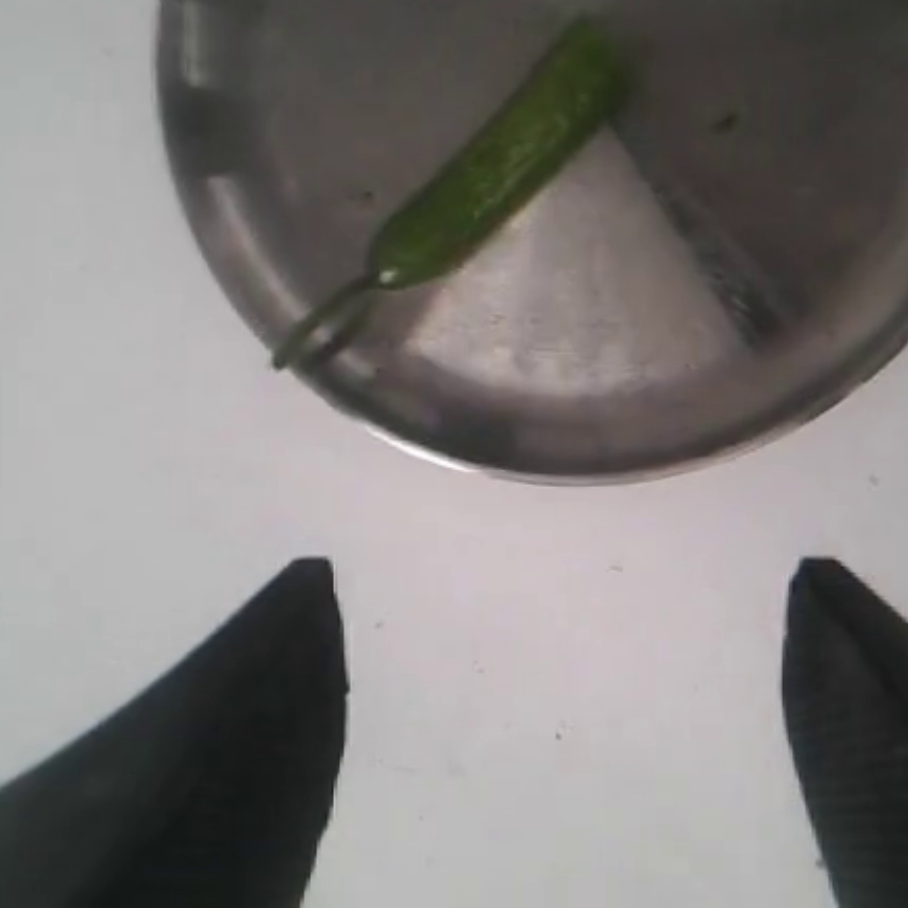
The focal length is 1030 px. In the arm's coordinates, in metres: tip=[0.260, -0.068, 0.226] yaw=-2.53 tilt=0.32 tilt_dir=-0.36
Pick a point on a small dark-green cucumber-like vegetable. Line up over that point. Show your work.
Small dark-green cucumber-like vegetable: at (577, 89)
Where the gripper would land: (676, 395)
Gap right in the picture ≈ -0.029 m
Gap up in the picture ≈ 0.093 m
Picture right, in the arm's axes = (cos(yaw), sin(yaw)) = (cos(-2.53), sin(-2.53)) = (-0.819, -0.574)
Picture up, in the arm's axes = (-sin(yaw), cos(yaw)) = (0.574, -0.819)
Move = gap right * picture right + gap up * picture up = -0.029 * (-0.819, -0.574) + 0.093 * (0.574, -0.819) = (0.077, -0.060) m
Target = tip + move = (0.260, -0.068) + (0.077, -0.060) = (0.337, -0.128) m
Length of the move = sqrt(0.077^2 + (-0.060)^2) = 0.098 m
Lined up already (within 0.02 m)? 0.098 >= 0.02, so no
